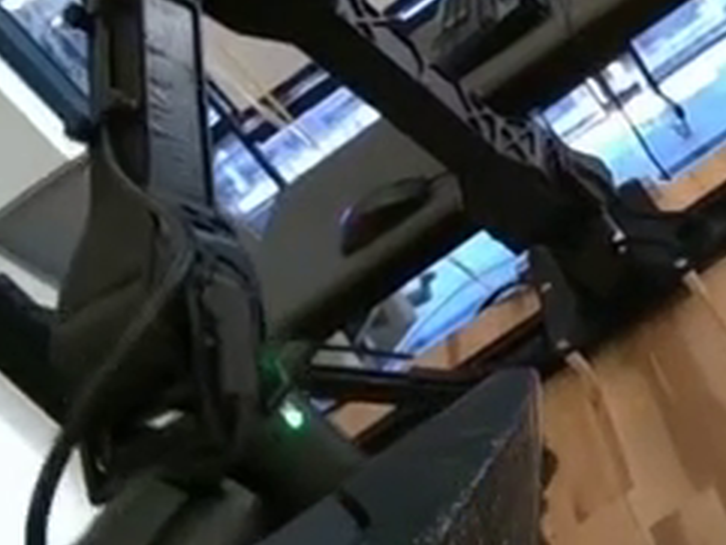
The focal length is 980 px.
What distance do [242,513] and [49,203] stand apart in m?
1.751

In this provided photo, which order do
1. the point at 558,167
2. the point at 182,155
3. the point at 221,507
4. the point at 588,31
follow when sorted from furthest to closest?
the point at 588,31 → the point at 558,167 → the point at 182,155 → the point at 221,507

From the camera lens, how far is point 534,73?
101.1cm

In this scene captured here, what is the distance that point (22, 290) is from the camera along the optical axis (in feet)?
2.545

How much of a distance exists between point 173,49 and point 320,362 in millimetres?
369

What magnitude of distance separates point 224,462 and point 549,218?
0.378 m

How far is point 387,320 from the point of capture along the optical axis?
1073 mm

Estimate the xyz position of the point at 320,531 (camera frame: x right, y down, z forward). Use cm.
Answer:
(-0.3, 1.8, 7.2)

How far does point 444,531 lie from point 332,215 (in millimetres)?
1247

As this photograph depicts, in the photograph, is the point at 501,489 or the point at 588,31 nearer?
the point at 501,489

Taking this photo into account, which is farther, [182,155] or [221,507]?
[182,155]

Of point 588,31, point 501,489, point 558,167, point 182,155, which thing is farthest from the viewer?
point 588,31

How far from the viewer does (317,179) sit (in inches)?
60.48

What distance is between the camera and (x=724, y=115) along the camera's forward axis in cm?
309.4

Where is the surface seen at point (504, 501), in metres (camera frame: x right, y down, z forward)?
(0.012, 0.019, 0.083)

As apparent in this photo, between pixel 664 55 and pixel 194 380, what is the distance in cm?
319.0

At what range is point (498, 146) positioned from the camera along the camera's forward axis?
65.9cm

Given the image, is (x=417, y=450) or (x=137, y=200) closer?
(x=417, y=450)

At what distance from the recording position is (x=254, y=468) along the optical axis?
39.9cm

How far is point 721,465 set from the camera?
0.532 meters

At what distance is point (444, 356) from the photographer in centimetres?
89.3

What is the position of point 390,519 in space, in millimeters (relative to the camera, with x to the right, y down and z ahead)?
(2, 17, 71)

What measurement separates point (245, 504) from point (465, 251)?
716 mm
